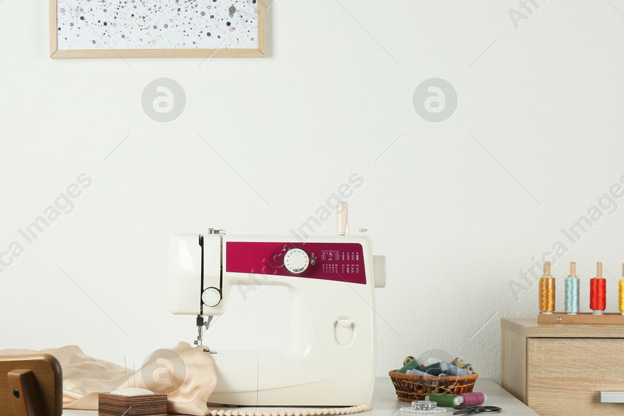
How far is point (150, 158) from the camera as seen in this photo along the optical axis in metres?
2.30

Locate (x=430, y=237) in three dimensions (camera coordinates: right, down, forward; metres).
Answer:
(0.35, 0.09, 2.30)

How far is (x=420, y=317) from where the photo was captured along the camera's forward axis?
230 cm

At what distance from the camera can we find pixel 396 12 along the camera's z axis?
91.8 inches

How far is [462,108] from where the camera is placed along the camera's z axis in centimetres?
232

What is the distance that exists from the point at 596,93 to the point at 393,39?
0.61 metres

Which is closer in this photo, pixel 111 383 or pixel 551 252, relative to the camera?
pixel 111 383

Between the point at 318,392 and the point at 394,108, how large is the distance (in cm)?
96

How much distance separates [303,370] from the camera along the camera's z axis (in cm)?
167

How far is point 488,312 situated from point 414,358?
38 cm

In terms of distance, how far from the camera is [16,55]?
2.31m

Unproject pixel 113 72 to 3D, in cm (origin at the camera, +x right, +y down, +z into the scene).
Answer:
(-58, -39, 231)

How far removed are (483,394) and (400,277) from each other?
576 millimetres

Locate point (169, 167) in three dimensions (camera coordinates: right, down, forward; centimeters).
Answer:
(-41, -12, 230)

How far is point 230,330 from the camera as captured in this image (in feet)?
7.46

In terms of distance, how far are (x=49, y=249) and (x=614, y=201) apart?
1.64 m

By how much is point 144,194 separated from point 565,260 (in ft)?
4.05

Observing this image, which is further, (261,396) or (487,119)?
(487,119)

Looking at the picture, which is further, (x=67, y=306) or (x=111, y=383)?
(x=67, y=306)

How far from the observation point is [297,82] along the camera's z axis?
2.32 metres

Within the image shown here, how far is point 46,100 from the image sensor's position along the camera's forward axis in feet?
7.57
